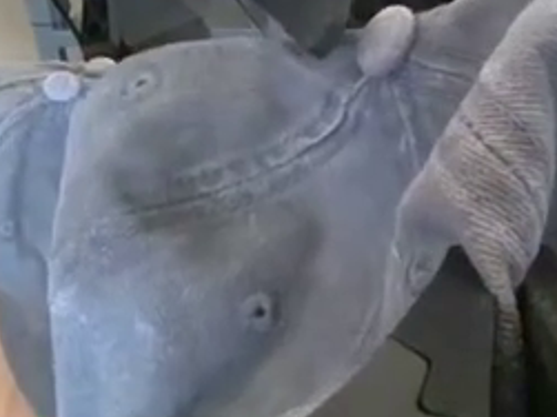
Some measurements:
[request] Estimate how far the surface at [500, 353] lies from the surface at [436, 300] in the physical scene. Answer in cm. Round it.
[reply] 1cm
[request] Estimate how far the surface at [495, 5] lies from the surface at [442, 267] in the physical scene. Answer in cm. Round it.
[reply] 6cm
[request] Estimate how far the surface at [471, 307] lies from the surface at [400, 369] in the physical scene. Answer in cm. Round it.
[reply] 2cm
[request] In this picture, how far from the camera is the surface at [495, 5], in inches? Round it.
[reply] 5in
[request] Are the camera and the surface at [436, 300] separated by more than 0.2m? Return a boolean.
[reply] False
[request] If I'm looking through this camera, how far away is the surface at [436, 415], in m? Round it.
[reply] 0.06m
